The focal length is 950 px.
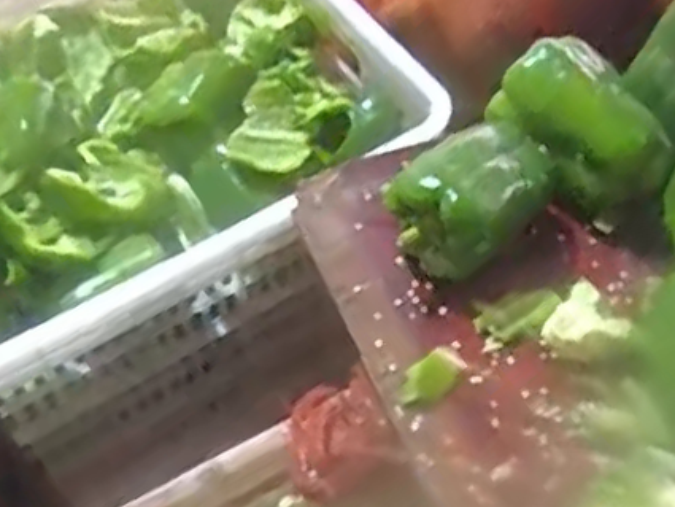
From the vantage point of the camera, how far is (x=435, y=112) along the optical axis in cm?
79.1

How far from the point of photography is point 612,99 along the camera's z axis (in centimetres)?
60.0

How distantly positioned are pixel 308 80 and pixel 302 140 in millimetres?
128

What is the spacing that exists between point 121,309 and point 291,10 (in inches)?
13.99

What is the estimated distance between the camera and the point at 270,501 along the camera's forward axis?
2.168 ft

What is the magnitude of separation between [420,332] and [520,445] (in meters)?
0.091

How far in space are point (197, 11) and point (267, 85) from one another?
209 millimetres

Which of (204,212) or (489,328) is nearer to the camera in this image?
(489,328)

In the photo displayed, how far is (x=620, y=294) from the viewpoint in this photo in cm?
59.2

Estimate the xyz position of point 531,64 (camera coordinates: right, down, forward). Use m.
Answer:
(0.121, -0.116, 0.609)

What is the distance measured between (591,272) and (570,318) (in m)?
0.069

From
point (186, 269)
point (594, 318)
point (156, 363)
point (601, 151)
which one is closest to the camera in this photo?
point (594, 318)

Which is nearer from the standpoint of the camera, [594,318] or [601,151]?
[594,318]

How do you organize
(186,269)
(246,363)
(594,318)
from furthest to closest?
(246,363) > (186,269) > (594,318)

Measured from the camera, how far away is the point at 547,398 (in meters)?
0.546

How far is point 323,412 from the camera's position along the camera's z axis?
1.970 ft

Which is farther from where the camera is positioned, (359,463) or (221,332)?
(221,332)

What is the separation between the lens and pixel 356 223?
62.4 cm

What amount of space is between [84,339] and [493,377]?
29.8 centimetres

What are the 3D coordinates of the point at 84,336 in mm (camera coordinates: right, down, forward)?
(-177, 59, 678)

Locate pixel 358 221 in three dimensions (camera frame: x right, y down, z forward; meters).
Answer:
(0.014, -0.019, 0.625)

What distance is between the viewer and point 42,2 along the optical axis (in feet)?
3.026

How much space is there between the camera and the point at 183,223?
806 mm
